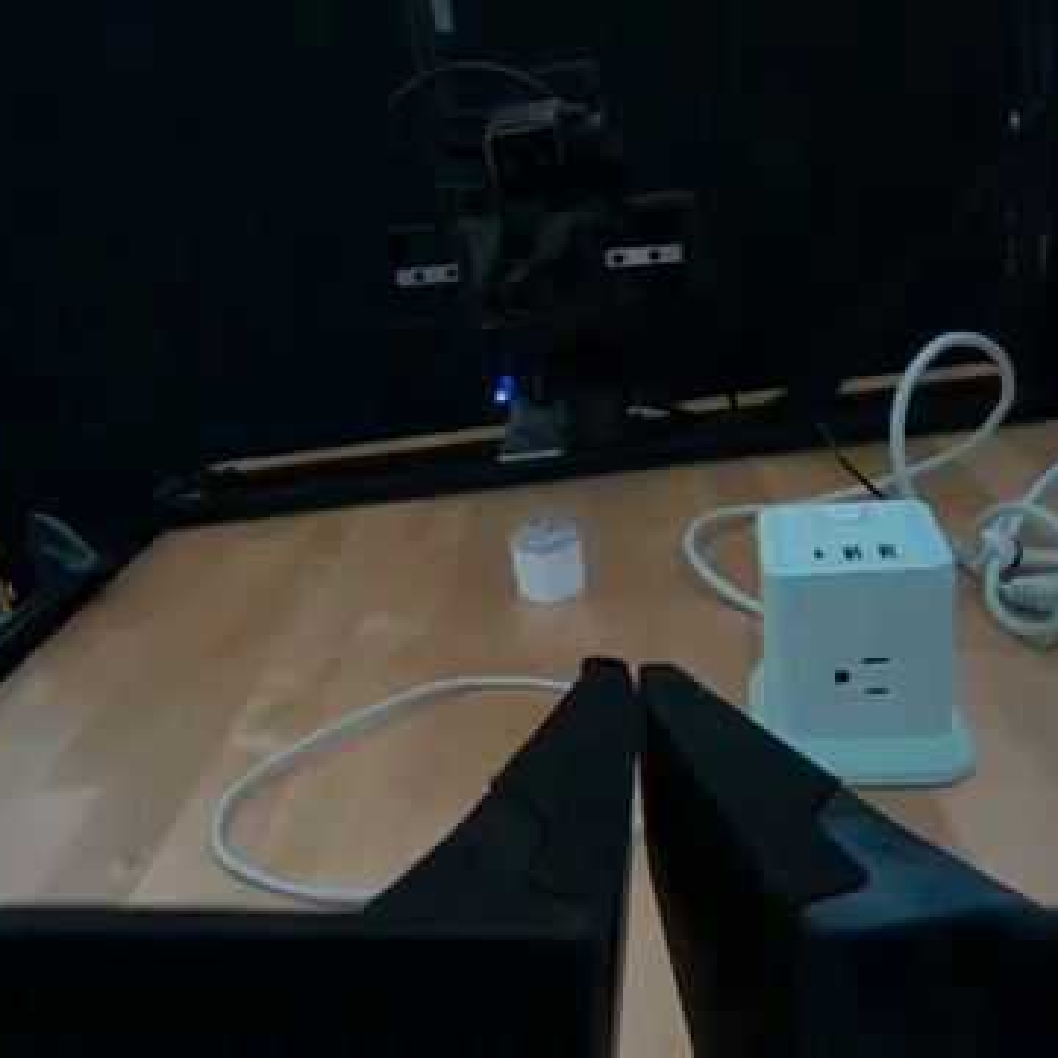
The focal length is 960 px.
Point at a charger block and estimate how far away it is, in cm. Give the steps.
Pixel: (856, 636)
Opposite edges: (847, 500), (864, 782)
Apparent size = √((864 − 847)² + (782 − 500)²) = 283 px
Real size ≈ 11.0 cm
Distance from the camera = focal length × real size ÷ apparent size = 960 × 11.0 ÷ 283 = 37.3 cm
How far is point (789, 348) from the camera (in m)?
1.068
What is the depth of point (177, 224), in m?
1.234
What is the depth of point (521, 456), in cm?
74.4
